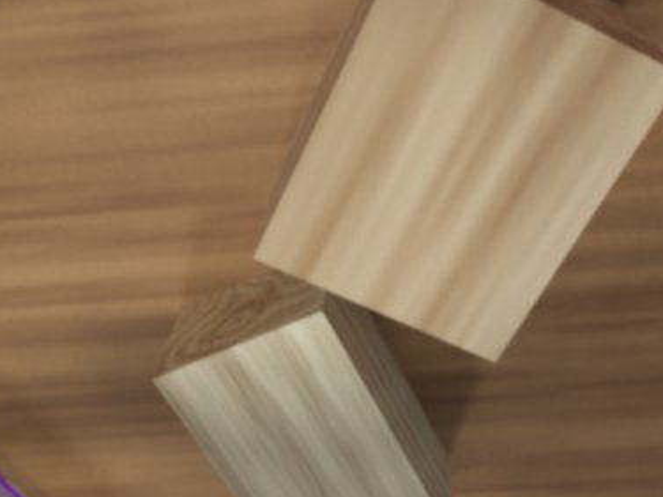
Along the camera's viewing axis, the block @ (310, 425) is 16.3 cm out.
Between the surface at (382, 448) and the surface at (557, 244), the more distant from the lens is the surface at (382, 448).
The distance of the surface at (177, 333) from the surface at (411, 66) is about 7.5 cm.
Of the surface at (411, 66) and the surface at (315, 363), the one sitting further away is the surface at (315, 363).
As far as I can tell, the surface at (177, 333) is 17.3 cm from the camera.
The depth at the surface at (579, 267) is 17.3 cm.
